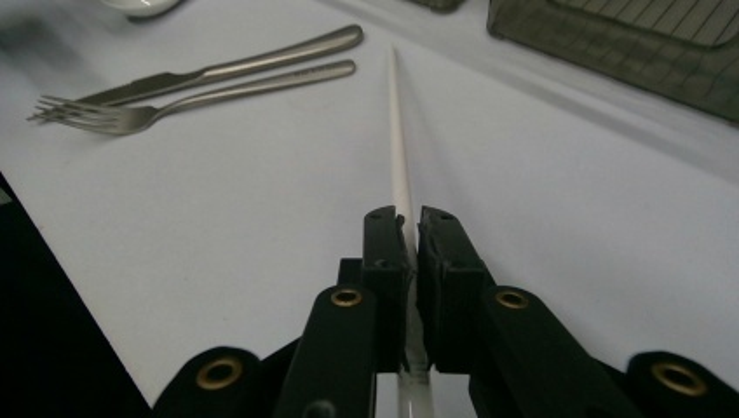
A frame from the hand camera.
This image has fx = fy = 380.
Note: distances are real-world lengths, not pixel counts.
Going straight from the point at x=513, y=307 to the point at x=488, y=225 covers 10.9 cm.
Going straight from the point at x=175, y=361 to the point at x=337, y=302 covers 13.0 cm.
Going straight from the point at x=168, y=371 to the point at x=412, y=105 covers 17.6 cm.
